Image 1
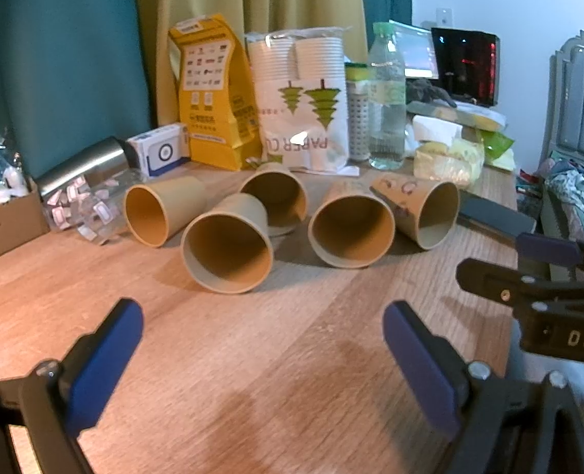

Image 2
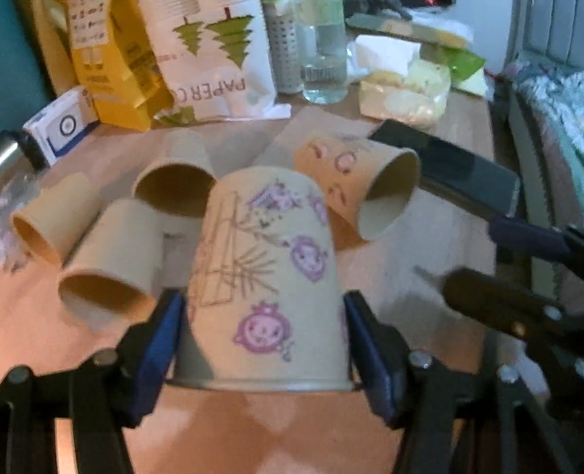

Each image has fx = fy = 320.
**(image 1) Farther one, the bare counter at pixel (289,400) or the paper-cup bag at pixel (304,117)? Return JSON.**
{"answer": "paper-cup bag"}

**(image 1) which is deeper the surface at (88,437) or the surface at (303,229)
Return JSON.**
{"answer": "surface at (303,229)"}

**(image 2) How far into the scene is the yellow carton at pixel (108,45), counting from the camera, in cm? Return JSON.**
{"answer_cm": 28.2}

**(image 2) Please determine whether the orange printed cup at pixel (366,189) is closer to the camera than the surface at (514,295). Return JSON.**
{"answer": false}

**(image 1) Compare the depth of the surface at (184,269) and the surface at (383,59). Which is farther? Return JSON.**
{"answer": "surface at (383,59)"}

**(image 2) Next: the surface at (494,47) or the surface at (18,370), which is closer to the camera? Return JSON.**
{"answer": "surface at (18,370)"}

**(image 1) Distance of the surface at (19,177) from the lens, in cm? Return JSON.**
{"answer_cm": 32.5}

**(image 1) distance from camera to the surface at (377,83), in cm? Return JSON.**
{"answer_cm": 42.2}

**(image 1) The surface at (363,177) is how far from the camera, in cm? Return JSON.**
{"answer_cm": 46.7}

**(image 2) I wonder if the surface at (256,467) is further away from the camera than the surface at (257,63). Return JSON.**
{"answer": false}

